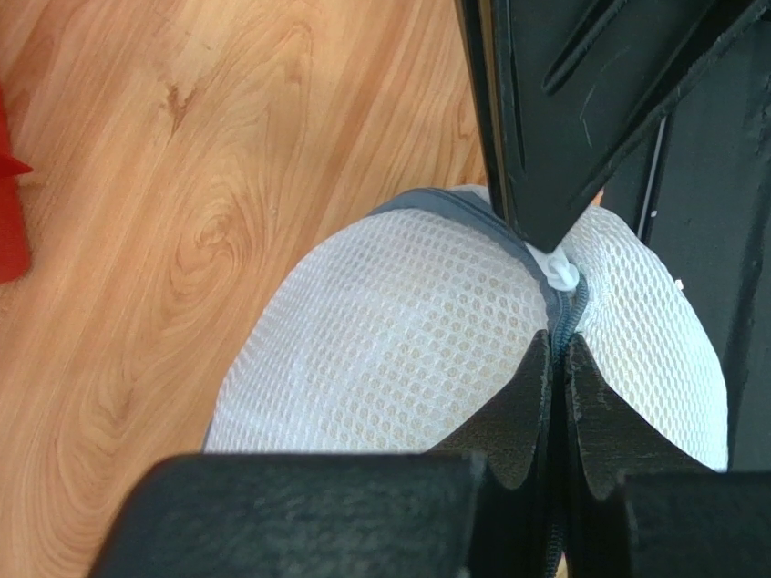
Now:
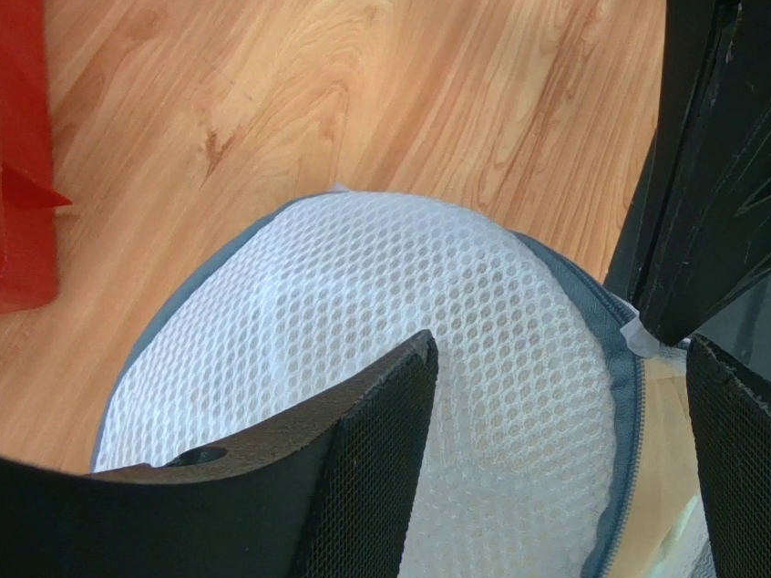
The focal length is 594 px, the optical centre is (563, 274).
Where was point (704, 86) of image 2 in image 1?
moved
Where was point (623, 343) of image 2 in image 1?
moved
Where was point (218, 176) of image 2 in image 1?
[184, 131]
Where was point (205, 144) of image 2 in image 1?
[167, 99]
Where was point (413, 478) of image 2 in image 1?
on the gripper
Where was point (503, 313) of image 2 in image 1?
moved
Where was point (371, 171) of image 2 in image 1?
[344, 112]
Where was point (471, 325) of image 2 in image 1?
moved
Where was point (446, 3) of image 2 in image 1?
out of view
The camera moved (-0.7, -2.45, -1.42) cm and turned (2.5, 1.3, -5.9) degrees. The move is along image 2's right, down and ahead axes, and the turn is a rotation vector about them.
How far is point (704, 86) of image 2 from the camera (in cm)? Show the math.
Same point in image 1: it moved, so can't triangulate
Estimated depth ≈ 11.2 cm
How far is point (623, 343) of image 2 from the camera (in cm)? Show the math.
Same point in image 1: it moved, so can't triangulate
Estimated depth ≈ 15.6 cm
